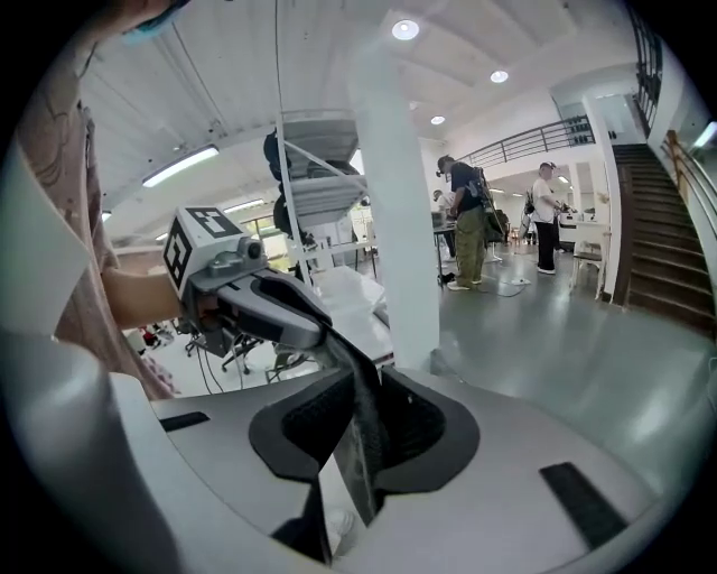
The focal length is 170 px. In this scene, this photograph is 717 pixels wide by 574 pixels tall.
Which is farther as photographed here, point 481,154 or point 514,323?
point 481,154

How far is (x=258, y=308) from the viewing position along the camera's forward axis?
0.428ft

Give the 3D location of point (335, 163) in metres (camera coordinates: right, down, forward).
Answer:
(-0.208, -0.863, 1.040)

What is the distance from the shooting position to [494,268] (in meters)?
2.434

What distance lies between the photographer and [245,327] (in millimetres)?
135

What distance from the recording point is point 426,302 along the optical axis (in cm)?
92.7

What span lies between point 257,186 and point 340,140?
3.349 meters

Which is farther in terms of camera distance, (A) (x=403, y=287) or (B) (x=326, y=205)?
(B) (x=326, y=205)

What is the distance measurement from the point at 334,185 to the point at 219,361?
229.4cm

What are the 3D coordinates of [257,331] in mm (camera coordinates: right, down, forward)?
(-97, 42, 135)

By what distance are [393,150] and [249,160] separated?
3.127 meters

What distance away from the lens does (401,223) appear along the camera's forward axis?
789mm

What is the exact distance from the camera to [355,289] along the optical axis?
4.933 ft

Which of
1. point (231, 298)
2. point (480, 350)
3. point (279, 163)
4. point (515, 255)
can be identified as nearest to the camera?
point (231, 298)

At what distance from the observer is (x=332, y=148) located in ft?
3.732

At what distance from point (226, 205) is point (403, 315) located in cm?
471.1

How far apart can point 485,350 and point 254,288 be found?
4.022ft

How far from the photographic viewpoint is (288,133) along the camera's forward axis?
2.691ft

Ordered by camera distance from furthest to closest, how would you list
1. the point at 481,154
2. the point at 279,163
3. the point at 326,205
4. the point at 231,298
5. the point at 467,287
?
the point at 481,154 → the point at 467,287 → the point at 326,205 → the point at 279,163 → the point at 231,298

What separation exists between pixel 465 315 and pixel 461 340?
370 millimetres

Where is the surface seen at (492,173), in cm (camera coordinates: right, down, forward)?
(437.1, -382.4, 434.2)

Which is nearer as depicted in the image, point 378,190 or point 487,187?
point 378,190

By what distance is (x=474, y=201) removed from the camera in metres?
1.554
